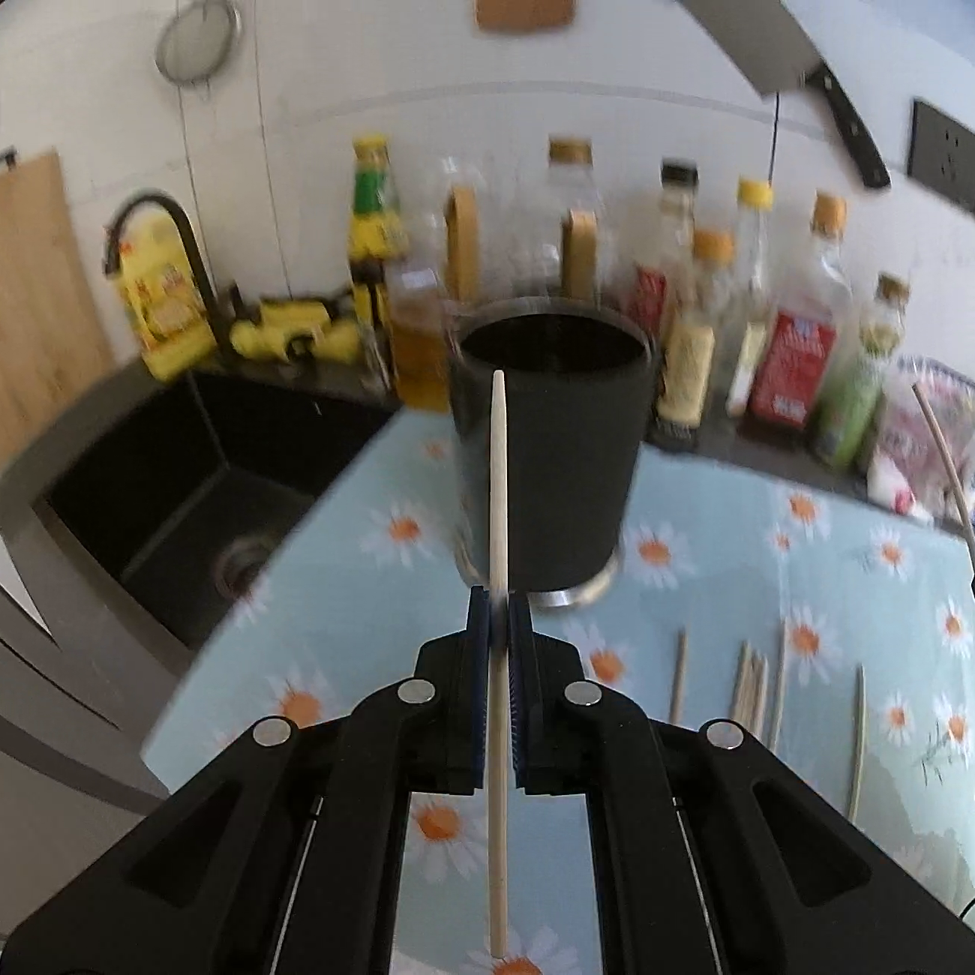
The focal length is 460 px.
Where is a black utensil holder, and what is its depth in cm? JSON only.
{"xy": [549, 448], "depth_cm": 20.9}
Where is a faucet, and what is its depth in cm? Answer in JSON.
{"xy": [195, 253], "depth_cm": 45.0}
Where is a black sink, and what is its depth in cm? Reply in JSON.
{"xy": [195, 480], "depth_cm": 62.3}
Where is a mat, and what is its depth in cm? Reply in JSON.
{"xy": [721, 577], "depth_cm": 30.1}
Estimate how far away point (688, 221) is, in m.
0.31
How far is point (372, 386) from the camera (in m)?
0.48
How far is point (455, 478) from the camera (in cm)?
38.0
